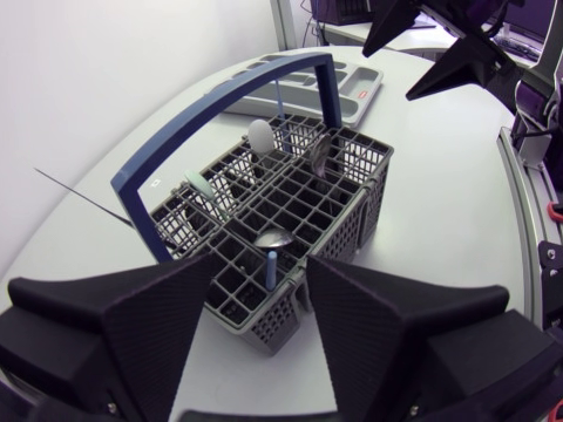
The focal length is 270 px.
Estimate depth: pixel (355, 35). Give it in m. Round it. Approx. 0.96 meters.
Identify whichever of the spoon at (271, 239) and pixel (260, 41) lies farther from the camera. Pixel (260, 41).
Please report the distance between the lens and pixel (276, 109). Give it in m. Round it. Approx. 0.50 meters.
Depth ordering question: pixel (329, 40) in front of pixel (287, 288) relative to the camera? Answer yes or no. No.
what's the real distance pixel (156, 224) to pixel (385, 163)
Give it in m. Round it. Approx. 0.22 meters.
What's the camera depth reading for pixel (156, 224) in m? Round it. Approx. 0.22 meters.
